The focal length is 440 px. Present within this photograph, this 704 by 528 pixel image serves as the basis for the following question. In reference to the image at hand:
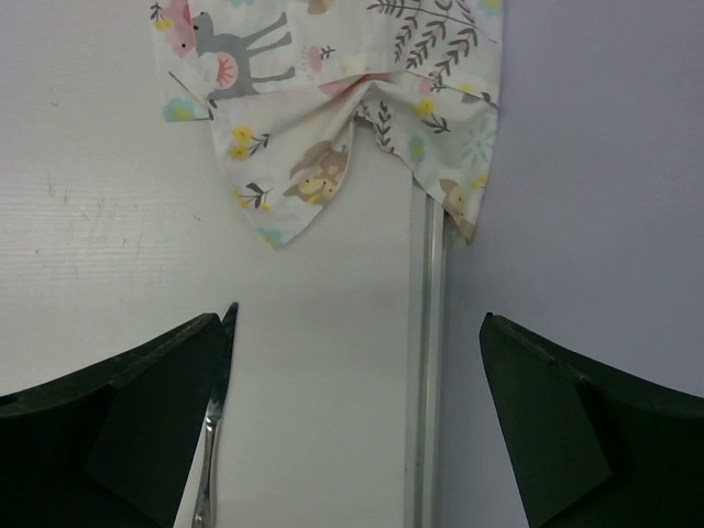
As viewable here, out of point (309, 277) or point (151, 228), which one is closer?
point (151, 228)

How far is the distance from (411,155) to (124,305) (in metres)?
0.26

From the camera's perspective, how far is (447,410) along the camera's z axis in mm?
418

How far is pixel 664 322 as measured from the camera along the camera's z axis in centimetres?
23.3

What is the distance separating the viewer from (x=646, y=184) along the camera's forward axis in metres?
0.24

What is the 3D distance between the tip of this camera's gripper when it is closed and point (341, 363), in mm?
224

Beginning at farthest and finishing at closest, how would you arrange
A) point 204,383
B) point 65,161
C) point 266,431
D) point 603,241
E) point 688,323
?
point 266,431 → point 65,161 → point 603,241 → point 688,323 → point 204,383

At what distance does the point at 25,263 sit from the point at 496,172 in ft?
1.20

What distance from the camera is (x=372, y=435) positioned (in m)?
0.38

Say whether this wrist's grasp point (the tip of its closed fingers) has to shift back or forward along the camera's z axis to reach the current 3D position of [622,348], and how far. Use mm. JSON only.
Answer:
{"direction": "forward", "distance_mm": 108}

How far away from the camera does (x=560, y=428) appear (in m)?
0.09

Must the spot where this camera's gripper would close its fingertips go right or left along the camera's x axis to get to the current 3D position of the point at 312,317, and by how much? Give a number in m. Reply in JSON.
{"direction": "left", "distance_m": 0.029}

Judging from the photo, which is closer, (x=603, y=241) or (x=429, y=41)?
(x=603, y=241)

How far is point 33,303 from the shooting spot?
294mm

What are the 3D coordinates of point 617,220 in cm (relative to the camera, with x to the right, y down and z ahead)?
(16.4, -2.5, 26.1)

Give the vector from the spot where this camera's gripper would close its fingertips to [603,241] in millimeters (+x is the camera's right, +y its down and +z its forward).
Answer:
(160, -34, 121)

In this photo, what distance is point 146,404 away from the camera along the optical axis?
9.7cm

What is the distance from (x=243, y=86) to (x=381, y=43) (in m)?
0.12

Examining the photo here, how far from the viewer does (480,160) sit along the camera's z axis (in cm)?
38.1

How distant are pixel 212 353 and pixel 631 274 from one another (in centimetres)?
23.8

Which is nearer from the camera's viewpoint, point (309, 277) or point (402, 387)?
point (309, 277)

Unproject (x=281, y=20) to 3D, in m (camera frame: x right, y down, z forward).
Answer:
(-0.053, -0.190, 0.338)

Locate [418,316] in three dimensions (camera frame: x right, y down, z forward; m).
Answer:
(0.063, 0.049, 0.391)

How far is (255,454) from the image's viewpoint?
344 millimetres

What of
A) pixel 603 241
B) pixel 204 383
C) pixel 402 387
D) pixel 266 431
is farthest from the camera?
pixel 402 387

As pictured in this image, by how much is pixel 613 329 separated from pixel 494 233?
132 millimetres
